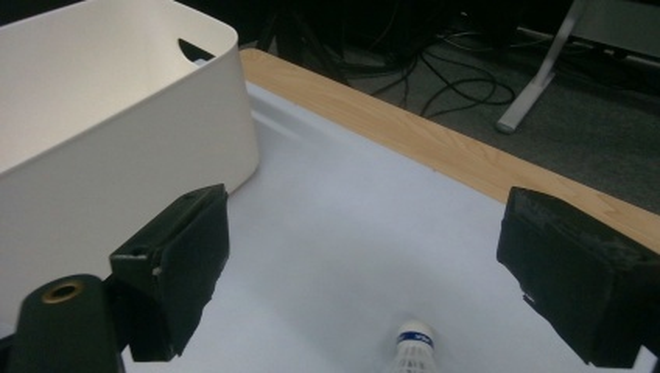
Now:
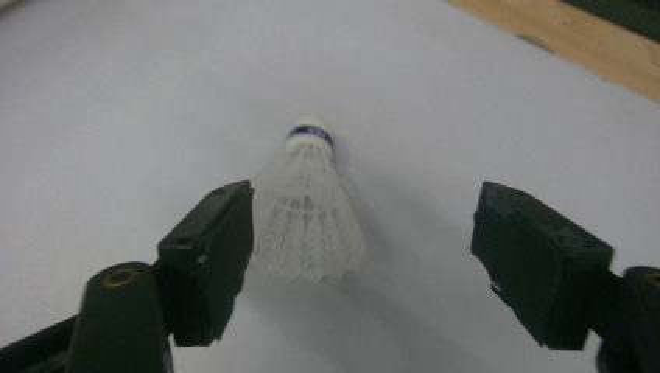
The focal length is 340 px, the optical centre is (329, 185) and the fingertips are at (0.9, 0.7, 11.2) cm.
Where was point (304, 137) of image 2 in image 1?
[414, 342]
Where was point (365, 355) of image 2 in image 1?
out of view
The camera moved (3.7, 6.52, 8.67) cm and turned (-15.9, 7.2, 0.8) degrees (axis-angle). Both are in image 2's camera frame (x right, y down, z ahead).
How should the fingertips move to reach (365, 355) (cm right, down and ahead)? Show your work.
In image 1: out of view, so can't triangulate
Depth: about 15.7 cm
Right of the camera = (x - centre x) * depth / focal length = (365 - 329) * 15.7 / 340 = 1.7 cm
Down from the camera = (y - centre y) * depth / focal length = (355 - 185) * 15.7 / 340 = 7.8 cm
Offset = (right, down, depth) - fingertips = (1.7, 7.8, 15.7) - (0.9, 0.7, 11.2) = (0.8, 7.1, 4.5) cm
Between the fingers? no
